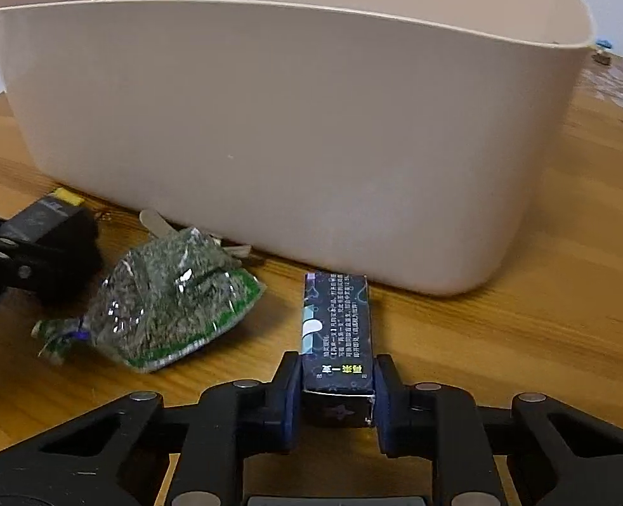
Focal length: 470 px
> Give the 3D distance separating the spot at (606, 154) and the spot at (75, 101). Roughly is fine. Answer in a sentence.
They're about 344 millimeters apart.
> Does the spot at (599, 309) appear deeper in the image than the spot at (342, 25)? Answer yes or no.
Yes
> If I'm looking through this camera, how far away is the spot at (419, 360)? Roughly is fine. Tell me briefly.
Roughly 182 millimeters from the viewpoint.
